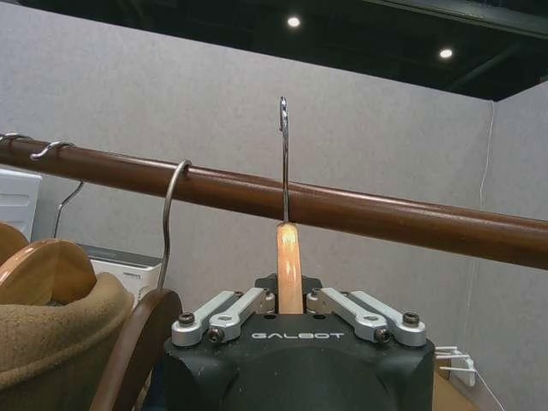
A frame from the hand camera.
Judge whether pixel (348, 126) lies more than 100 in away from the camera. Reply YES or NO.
NO
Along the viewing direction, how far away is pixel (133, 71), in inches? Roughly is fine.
66 in.
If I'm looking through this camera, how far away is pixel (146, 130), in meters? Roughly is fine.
Maybe 1.68 m.
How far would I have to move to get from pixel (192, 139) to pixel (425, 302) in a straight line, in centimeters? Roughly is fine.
It's about 146 cm.
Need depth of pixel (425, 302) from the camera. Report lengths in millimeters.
Close to 1736 mm.
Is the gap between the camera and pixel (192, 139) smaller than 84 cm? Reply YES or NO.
NO
